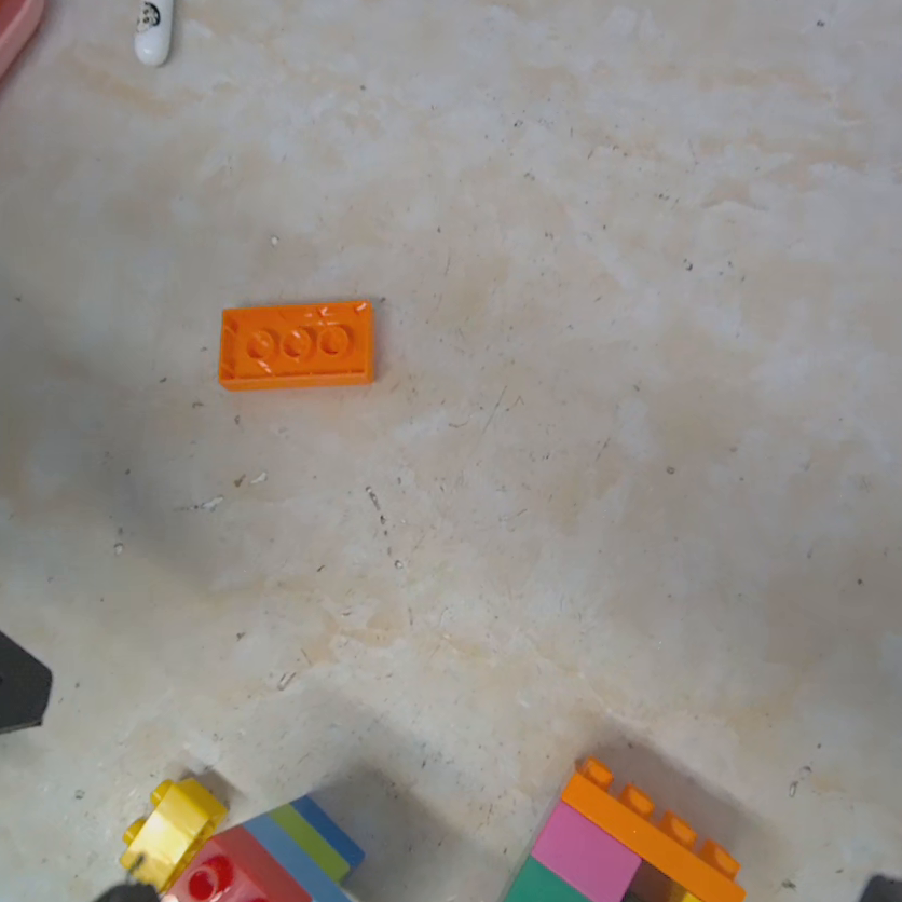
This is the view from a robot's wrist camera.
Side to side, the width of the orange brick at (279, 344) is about 3.5 centimetres.
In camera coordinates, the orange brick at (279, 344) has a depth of 30.1 centimetres.
